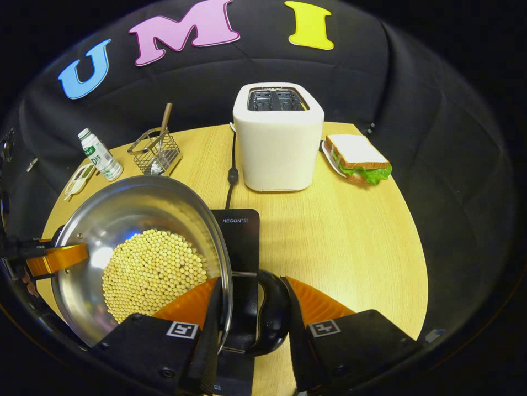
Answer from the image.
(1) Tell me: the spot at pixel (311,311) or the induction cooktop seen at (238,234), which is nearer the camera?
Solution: spot at pixel (311,311)
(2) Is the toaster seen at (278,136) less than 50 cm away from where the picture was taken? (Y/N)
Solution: Y
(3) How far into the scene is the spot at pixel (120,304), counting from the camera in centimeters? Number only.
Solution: 12.7
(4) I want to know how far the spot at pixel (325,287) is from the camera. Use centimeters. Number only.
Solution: 20.5
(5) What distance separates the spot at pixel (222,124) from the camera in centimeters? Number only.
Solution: 62.7
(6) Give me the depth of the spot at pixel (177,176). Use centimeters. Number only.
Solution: 37.7
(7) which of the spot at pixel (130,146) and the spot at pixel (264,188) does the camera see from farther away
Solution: spot at pixel (130,146)
